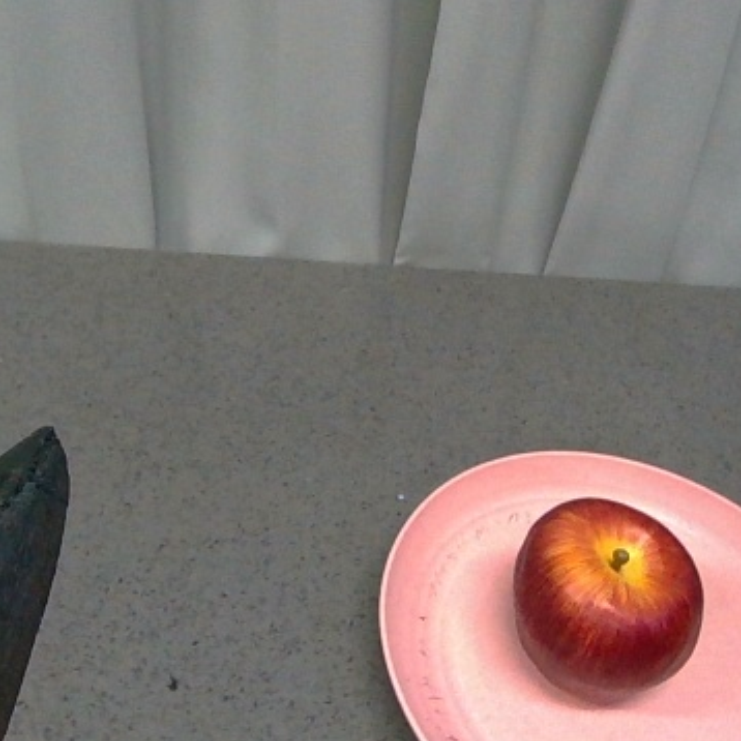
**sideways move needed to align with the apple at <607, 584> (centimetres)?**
right by 10.6

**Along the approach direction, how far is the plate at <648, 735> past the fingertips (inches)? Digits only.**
5.4

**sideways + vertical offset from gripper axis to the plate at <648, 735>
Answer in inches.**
right by 5.1, then down by 10.7

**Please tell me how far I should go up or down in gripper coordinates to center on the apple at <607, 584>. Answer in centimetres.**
down by 20.2

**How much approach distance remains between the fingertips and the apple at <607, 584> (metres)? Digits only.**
0.158

